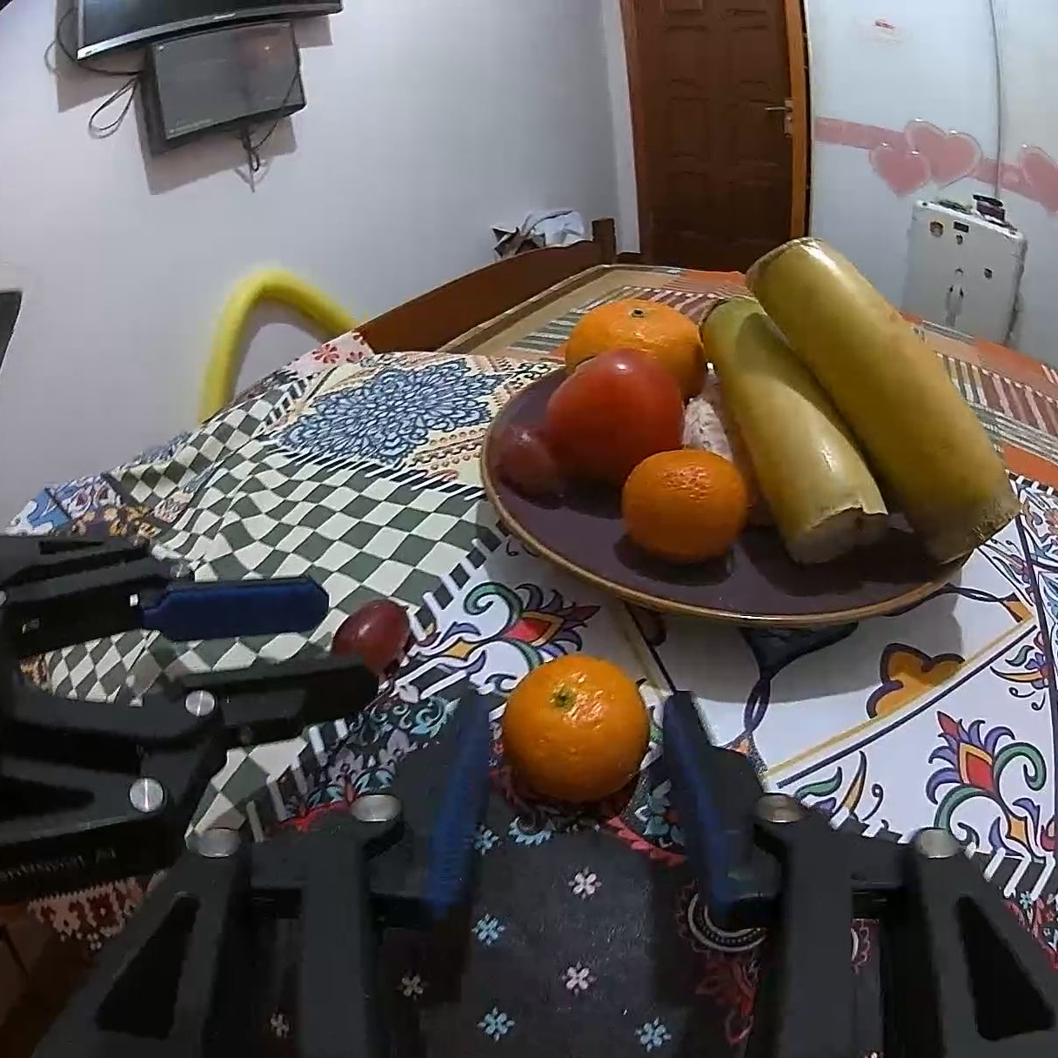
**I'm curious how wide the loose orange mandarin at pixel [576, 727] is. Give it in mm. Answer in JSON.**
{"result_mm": 32}

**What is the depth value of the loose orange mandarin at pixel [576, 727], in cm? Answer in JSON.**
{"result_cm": 10.7}

